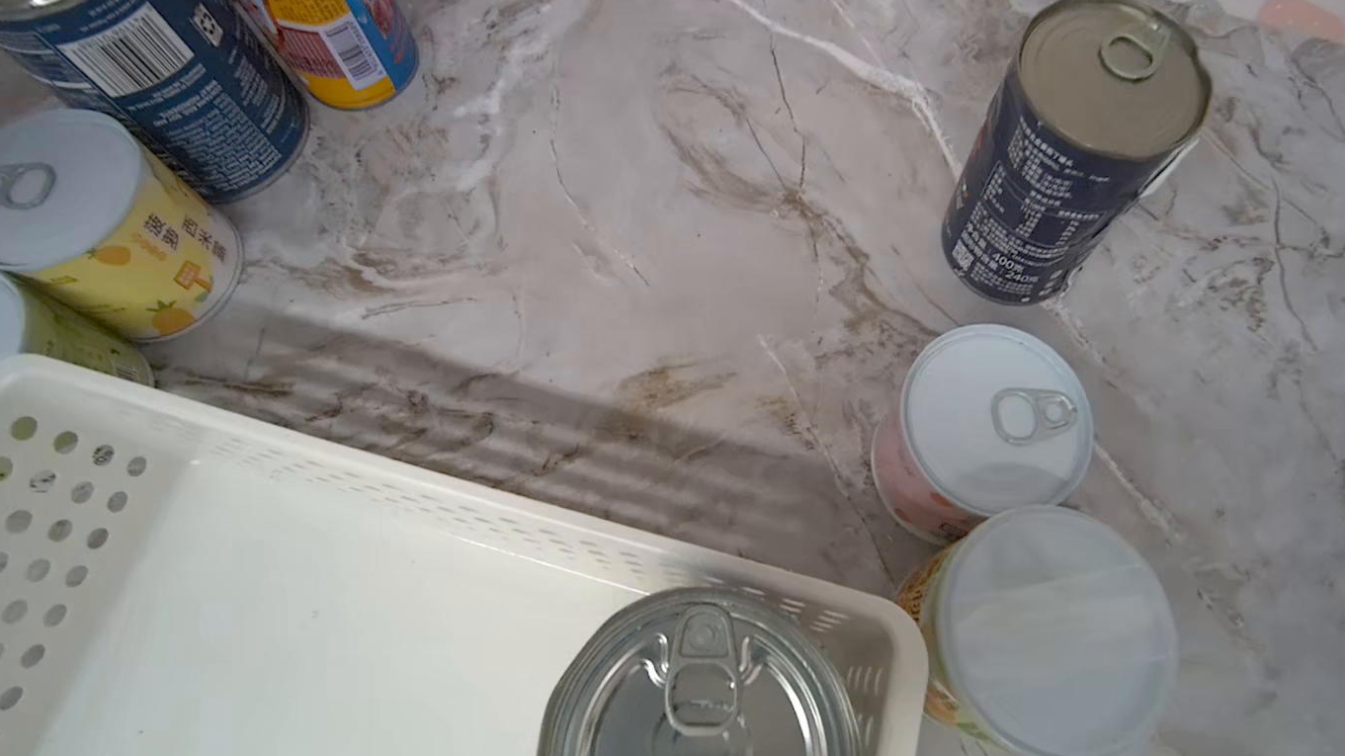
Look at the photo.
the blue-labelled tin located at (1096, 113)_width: 6.9 cm
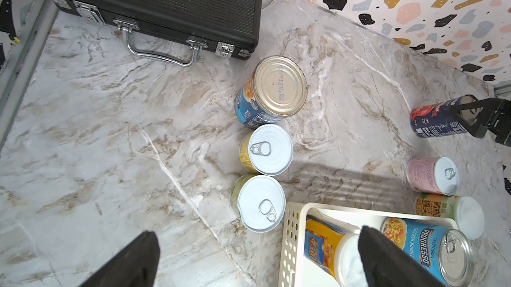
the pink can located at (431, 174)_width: 6.8 cm
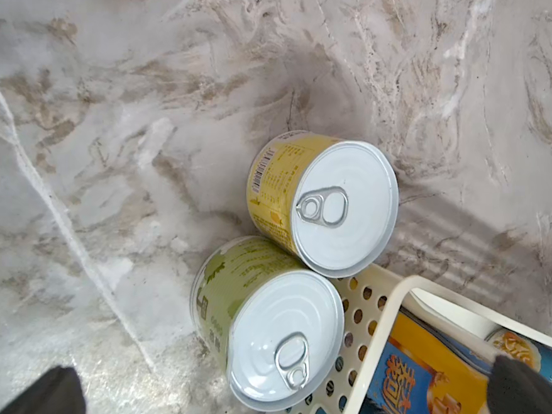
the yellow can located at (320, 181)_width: 9.3 cm
